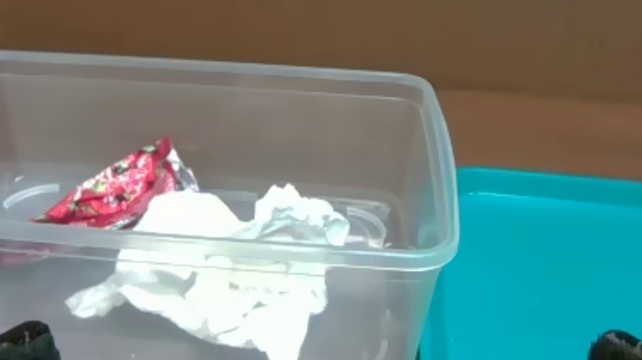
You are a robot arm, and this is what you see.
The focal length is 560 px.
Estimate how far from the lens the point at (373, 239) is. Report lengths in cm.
~38.0cm
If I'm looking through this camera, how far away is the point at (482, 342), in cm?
~31.0cm
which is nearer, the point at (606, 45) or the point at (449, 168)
the point at (449, 168)
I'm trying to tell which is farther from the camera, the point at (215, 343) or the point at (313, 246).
the point at (215, 343)
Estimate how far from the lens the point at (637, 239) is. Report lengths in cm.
~38.5cm
